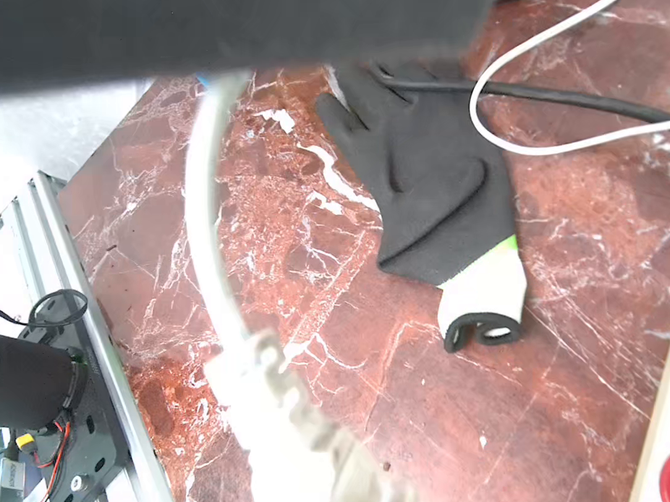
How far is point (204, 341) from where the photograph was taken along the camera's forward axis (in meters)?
0.33

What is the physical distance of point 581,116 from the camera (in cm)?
25.0

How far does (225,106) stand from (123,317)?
36.7cm

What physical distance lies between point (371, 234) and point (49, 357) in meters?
0.28

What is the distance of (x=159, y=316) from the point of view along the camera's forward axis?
0.37 m

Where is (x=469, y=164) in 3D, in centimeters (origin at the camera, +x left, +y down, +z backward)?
(-8.4, -4.9, -25.4)

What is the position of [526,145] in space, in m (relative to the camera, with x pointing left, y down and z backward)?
(-0.123, -0.062, -0.261)

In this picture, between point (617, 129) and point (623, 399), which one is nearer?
point (623, 399)

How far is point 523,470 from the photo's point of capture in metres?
0.19

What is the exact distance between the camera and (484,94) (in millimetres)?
293

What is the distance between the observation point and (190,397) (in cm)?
31.7

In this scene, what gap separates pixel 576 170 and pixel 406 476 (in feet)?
0.63

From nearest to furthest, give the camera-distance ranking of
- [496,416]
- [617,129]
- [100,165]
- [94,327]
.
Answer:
[496,416], [617,129], [94,327], [100,165]

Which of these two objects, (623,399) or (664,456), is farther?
(623,399)

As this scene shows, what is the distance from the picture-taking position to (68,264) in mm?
471

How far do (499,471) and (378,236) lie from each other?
156 mm

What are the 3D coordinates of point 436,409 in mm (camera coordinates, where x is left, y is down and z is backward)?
(-58, 83, -223)

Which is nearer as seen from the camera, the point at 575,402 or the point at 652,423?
the point at 652,423

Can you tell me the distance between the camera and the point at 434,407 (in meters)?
0.22

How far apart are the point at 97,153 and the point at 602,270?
1.775 ft

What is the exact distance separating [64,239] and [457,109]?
43.7 cm

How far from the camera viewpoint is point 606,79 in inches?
9.91

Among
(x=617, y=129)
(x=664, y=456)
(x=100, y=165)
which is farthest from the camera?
(x=100, y=165)
